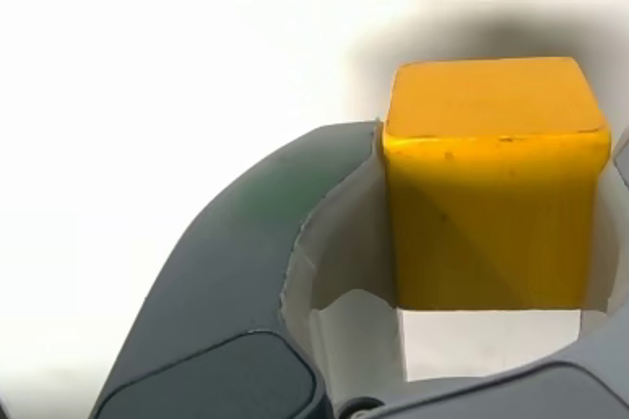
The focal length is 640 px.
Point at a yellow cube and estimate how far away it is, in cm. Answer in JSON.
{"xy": [496, 145], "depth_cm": 10.7}
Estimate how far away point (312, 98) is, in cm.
22.6
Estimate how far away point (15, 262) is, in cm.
27.7
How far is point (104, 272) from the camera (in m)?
0.28
